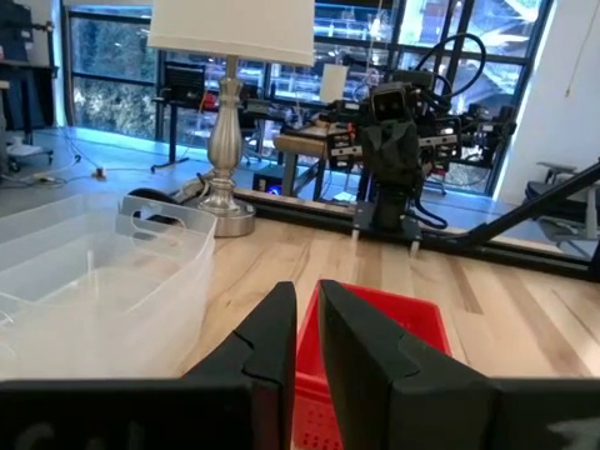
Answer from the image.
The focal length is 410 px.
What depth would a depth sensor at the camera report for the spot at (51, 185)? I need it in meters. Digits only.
3.51
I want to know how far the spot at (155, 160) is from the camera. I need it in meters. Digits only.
4.81
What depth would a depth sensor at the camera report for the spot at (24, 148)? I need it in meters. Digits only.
4.01
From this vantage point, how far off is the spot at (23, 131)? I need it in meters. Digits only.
4.19
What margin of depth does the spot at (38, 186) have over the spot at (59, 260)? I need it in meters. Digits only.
3.01
